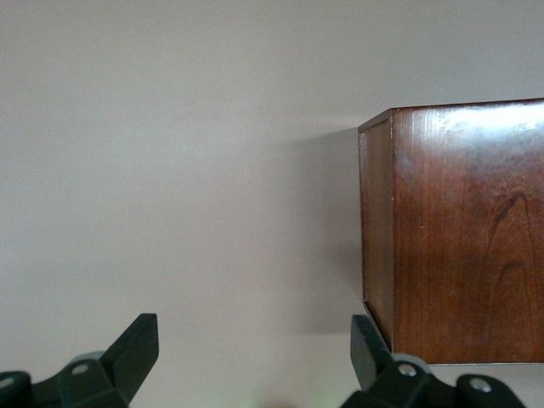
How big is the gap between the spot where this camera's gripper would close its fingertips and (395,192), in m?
0.311

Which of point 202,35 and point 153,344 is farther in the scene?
point 202,35

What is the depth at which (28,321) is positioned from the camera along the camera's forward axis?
0.703 metres

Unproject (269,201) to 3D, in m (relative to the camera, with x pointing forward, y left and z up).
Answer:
(0.641, 0.011, 0.013)

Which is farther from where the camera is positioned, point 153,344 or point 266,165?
point 266,165

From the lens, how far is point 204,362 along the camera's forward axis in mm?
691

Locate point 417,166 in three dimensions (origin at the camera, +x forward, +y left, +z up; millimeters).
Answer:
(410, -179, 52)

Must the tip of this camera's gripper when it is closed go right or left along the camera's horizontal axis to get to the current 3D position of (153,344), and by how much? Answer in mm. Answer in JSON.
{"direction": "left", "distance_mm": 45}

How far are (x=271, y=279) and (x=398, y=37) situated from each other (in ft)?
1.674

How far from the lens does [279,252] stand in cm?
65.2

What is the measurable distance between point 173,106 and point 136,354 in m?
0.578

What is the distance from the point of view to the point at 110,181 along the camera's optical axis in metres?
0.655

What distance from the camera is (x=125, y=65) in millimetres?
625

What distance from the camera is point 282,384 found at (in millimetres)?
687

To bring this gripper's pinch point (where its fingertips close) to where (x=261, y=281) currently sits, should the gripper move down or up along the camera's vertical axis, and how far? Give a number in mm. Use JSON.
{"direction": "down", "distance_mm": 86}

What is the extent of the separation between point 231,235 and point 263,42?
1.205 ft

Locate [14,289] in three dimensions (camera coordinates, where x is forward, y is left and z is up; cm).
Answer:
(69.6, 55.3, -17.4)

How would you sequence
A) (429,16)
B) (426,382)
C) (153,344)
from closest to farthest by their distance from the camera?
(426,382) → (153,344) → (429,16)

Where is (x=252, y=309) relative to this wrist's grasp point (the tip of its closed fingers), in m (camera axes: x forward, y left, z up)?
(0.506, 0.034, -0.146)

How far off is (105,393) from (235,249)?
0.574m

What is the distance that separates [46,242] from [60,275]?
0.247 ft

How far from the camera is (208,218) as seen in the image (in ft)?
2.140

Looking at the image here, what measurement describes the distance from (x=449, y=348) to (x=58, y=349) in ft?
2.498

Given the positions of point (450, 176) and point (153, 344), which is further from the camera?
point (450, 176)

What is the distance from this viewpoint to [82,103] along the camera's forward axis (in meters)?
0.639

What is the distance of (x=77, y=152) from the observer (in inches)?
25.65

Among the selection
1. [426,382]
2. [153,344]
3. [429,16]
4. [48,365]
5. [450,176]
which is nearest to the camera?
[426,382]
